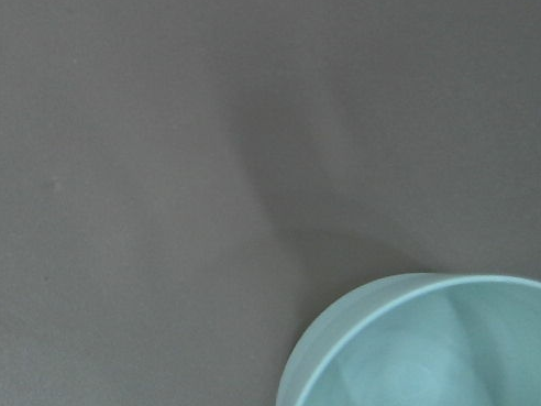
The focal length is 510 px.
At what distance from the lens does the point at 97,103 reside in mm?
178

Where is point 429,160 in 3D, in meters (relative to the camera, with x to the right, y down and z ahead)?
(0.061, -0.017, 0.201)

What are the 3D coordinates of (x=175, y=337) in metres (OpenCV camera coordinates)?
(-0.036, 0.051, 0.194)

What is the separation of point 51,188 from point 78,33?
0.055m

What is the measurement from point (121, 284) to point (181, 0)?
0.343 ft

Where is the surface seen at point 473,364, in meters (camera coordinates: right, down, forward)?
(0.081, 0.065, 0.210)

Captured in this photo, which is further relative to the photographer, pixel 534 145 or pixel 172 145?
pixel 534 145

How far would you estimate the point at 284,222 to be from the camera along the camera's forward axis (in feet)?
0.639

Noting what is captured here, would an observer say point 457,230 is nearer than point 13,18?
No

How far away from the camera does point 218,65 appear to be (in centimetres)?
18.3

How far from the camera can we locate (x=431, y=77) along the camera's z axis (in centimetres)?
19.7

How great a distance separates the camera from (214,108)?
18.5 cm

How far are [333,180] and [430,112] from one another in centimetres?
4.5

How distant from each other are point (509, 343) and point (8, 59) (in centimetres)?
21.2

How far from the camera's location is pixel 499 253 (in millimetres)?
212

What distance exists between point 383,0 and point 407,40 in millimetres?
17

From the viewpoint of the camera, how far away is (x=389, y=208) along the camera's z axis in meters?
0.201

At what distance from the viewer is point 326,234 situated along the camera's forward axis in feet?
0.650

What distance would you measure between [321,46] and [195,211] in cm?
7.6

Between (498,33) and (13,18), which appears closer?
(13,18)

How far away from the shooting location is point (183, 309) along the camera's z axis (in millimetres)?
192
